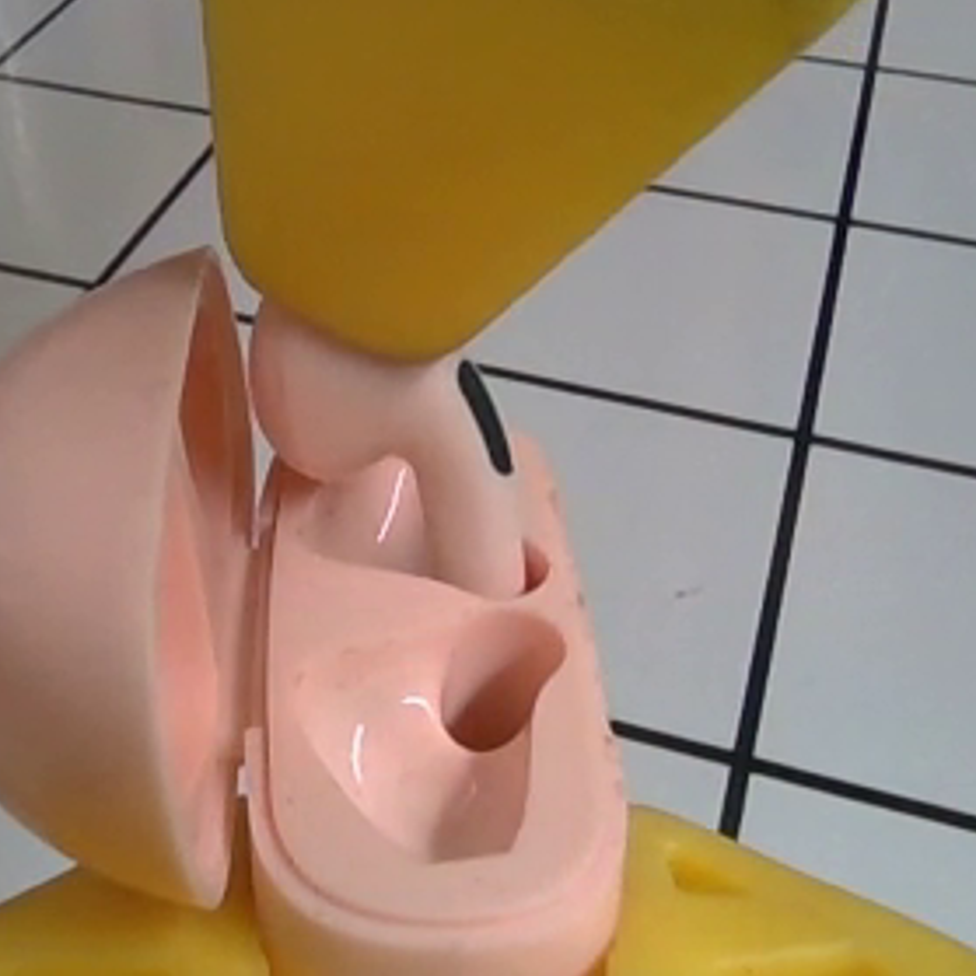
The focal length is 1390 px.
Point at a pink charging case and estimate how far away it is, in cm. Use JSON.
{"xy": [124, 659], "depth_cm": 6.2}
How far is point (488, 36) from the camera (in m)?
0.063
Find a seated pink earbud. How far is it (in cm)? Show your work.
Position in the image: (341, 407)
Edge pixels: (257, 326), (520, 518)
Apparent size = √((520 - 257)² + (518 - 326)²) = 326 px
Physical size ≈ 2.1 cm
Depth = focal length · physical size / apparent size = 1390 · 2.1 / 326 = 9.0 cm
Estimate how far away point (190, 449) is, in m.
0.079
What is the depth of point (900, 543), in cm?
32.0
